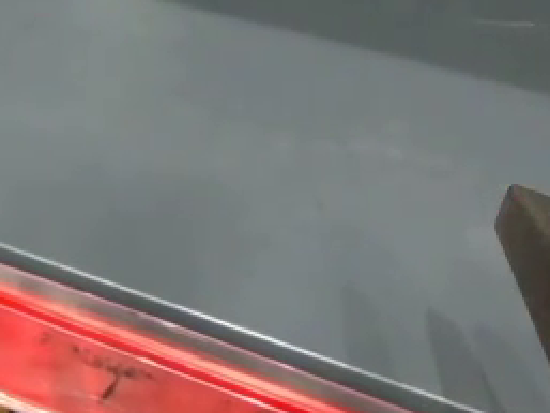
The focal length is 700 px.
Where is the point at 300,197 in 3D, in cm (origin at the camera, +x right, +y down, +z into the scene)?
(0.8, -0.3, 23.6)

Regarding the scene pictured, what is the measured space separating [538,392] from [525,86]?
0.134 metres

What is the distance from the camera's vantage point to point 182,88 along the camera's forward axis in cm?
26.0

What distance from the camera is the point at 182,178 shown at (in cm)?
23.3

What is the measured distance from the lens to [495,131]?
0.270m

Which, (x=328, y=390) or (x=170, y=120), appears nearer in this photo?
(x=328, y=390)

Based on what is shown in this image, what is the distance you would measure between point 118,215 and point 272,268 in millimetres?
52

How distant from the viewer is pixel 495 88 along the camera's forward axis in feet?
0.939

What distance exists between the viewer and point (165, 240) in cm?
21.6

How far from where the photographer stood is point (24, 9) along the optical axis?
27.6cm

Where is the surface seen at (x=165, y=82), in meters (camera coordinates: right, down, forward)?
(-0.042, -0.047, 0.261)

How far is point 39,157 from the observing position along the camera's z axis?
0.752ft

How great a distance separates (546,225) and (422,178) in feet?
0.444

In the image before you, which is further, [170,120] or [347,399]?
[170,120]

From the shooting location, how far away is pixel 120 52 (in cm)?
26.7

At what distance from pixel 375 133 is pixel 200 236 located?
8.1cm

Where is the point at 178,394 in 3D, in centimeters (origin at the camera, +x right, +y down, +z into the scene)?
(-2.8, 5.4, 19.5)

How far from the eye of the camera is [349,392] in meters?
0.196

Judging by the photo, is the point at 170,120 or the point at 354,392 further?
the point at 170,120

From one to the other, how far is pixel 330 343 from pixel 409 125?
3.92 inches

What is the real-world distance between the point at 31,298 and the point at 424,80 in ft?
0.569
